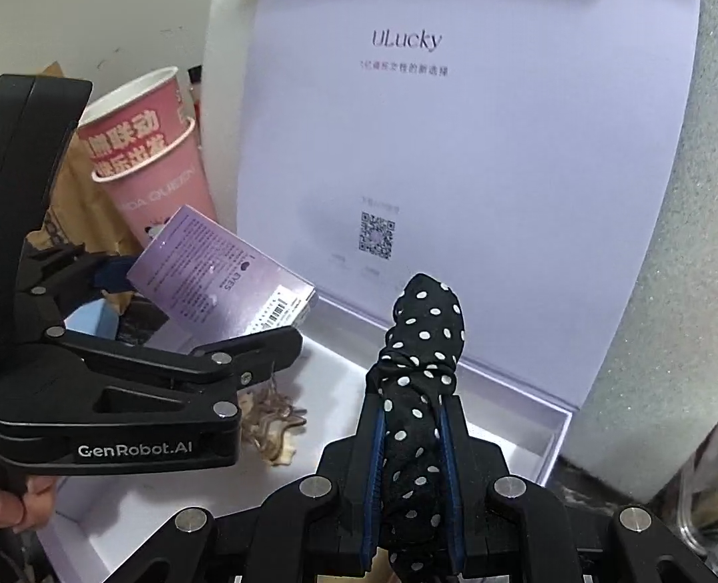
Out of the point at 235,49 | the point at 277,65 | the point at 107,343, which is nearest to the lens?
the point at 107,343

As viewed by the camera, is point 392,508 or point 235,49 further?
point 235,49

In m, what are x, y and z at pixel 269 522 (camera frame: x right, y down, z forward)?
(-0.017, 0.042, 0.065)

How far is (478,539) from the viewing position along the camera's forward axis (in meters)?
0.062

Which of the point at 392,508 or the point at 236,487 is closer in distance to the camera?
the point at 392,508

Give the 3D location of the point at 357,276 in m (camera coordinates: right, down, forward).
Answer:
(-0.001, -0.007, 0.204)

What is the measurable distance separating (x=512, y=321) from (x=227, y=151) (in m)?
0.210

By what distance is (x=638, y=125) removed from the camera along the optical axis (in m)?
0.105

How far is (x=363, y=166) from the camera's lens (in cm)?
18.1

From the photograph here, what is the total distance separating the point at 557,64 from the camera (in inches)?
4.55

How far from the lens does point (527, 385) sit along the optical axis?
163mm

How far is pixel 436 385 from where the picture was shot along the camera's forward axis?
4.24 inches

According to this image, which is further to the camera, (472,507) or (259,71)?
(259,71)

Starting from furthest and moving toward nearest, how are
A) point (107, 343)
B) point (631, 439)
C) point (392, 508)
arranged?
1. point (631, 439)
2. point (107, 343)
3. point (392, 508)

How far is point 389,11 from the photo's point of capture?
0.148 meters

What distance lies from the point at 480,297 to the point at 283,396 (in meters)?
0.121

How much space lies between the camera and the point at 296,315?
17.7cm

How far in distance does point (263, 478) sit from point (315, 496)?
162 mm

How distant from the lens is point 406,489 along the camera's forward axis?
96mm

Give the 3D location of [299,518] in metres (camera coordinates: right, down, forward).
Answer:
(-0.012, 0.041, 0.067)

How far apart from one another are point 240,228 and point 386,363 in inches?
6.91

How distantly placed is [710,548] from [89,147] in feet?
1.294

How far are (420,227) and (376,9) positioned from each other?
10.3 cm
